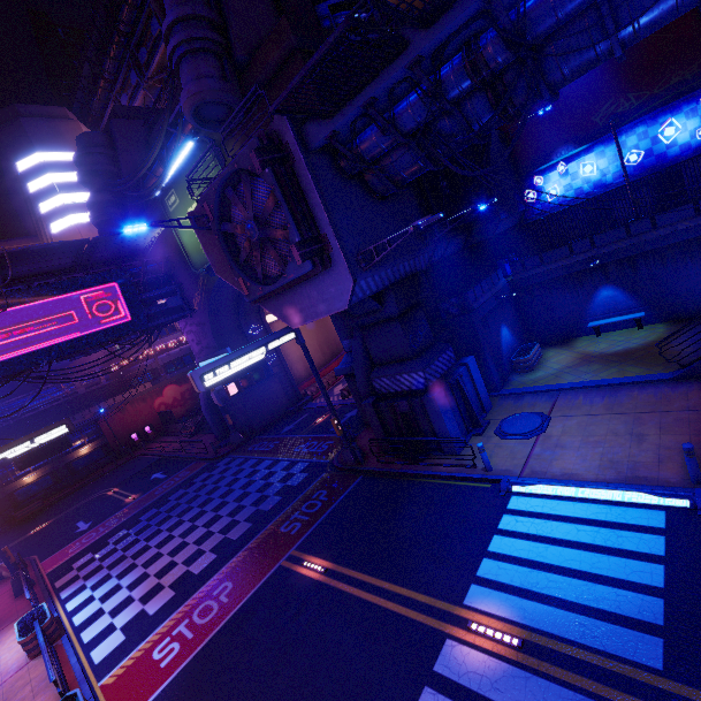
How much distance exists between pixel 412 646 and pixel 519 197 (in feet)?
85.6

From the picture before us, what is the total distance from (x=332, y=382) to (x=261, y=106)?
2342cm

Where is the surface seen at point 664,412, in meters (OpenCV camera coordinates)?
(10.39, 2.05, 11.98)

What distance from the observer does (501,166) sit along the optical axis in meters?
23.5

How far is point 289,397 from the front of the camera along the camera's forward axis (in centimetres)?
3321

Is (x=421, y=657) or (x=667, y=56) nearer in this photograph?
(x=421, y=657)

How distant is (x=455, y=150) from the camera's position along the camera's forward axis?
37.2 ft

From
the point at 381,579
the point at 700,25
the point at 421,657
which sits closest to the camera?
the point at 421,657

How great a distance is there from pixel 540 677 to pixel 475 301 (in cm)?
1476

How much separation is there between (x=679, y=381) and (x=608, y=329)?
7.15m

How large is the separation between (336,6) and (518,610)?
27900 mm

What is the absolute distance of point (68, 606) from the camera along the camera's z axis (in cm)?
1653

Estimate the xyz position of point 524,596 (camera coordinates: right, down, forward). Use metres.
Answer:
(3.99, 5.64, 8.39)

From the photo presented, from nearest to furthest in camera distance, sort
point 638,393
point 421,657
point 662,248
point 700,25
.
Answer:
point 421,657
point 638,393
point 662,248
point 700,25

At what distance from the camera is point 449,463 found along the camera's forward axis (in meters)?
14.4

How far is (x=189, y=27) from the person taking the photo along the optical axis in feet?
50.4

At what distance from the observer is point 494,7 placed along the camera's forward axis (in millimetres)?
7461

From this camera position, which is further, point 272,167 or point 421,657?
point 272,167

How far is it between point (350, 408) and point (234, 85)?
19.5m

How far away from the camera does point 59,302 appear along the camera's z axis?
22613mm

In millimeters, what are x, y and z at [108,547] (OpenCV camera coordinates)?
(-13452, 10962, 20800)

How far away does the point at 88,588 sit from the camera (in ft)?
56.7

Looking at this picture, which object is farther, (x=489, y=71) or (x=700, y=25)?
(x=700, y=25)
